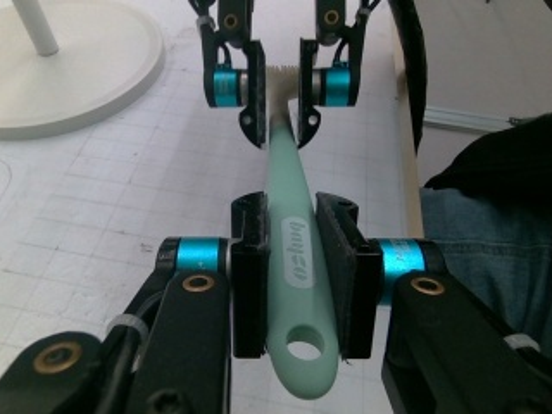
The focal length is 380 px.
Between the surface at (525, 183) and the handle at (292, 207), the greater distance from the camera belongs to the surface at (525, 183).
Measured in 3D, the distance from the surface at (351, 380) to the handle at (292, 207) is 0.13 m.
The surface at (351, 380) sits 0.19 m from the camera.
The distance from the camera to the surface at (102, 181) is 0.26 m.
